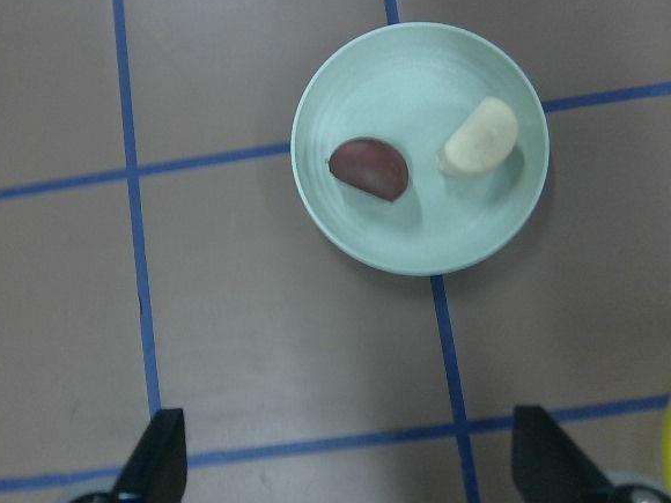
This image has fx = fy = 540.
Question: What left-right shift would put the TCP in line with the plate near (405, 83)?
a. 72mm to the right b. 72mm to the left
Answer: a. 72mm to the right

Question: For alignment with the plate near (405, 83), how much vertical motion in the tool frame does the gripper need?
a. 146mm down b. 146mm up
Answer: b. 146mm up

Question: How far does the TCP still need to travel forward to reach the level of the plate near (405, 83)?
a. 193mm b. 477mm c. 303mm
Answer: c. 303mm

